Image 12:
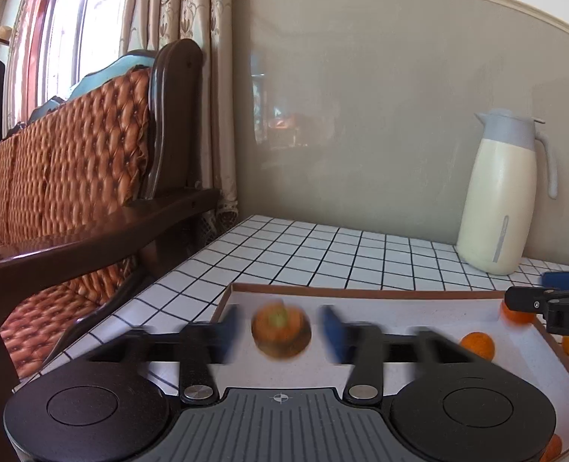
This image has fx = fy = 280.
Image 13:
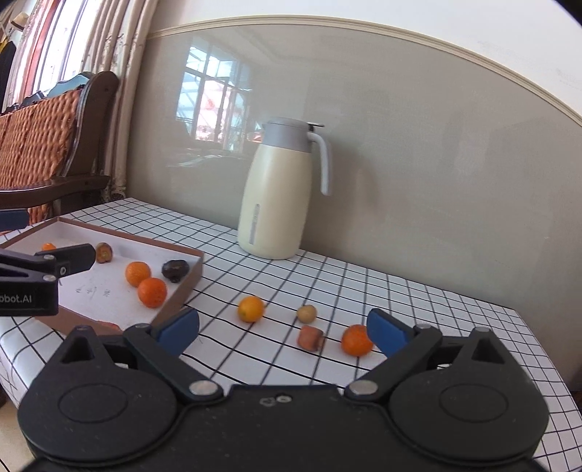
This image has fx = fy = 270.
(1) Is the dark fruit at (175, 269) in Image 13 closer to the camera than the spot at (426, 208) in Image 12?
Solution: yes
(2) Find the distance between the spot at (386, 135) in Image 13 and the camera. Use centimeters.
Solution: 53.1
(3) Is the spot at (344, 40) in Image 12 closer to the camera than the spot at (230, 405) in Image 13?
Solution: no
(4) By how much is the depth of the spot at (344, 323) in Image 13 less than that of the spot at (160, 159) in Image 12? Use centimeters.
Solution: 10.5
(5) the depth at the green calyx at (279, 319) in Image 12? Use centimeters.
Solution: 13.6
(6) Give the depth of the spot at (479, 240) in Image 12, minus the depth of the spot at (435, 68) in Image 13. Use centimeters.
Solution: -5.8
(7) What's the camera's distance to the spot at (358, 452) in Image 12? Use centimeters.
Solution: 4.0
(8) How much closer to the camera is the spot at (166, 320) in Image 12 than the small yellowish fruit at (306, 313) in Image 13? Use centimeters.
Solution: 7.6
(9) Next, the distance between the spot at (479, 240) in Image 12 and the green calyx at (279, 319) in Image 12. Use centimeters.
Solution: 41.0
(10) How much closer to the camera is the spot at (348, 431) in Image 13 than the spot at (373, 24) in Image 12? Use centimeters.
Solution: 39.7
